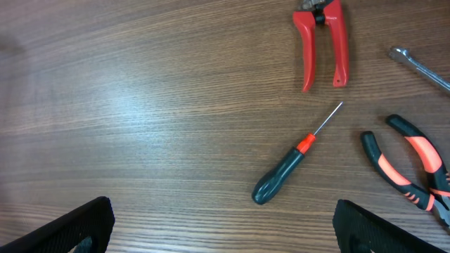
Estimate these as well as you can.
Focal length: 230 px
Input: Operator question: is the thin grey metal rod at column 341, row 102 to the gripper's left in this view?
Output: no
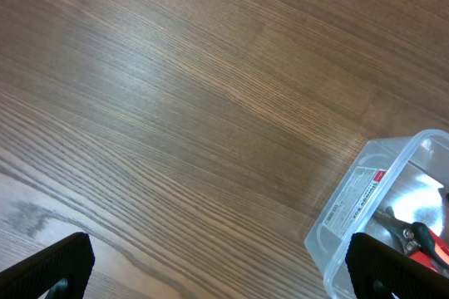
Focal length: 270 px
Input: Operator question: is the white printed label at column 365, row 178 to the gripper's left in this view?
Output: no
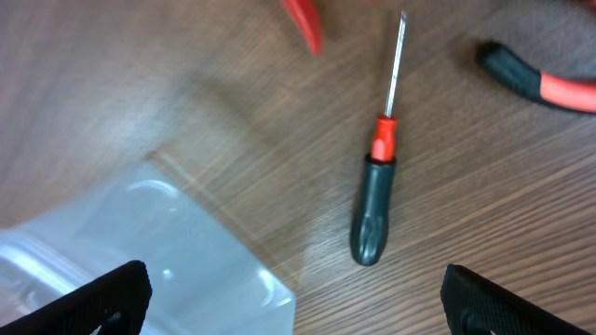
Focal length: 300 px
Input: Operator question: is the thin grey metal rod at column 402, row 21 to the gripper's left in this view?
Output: no
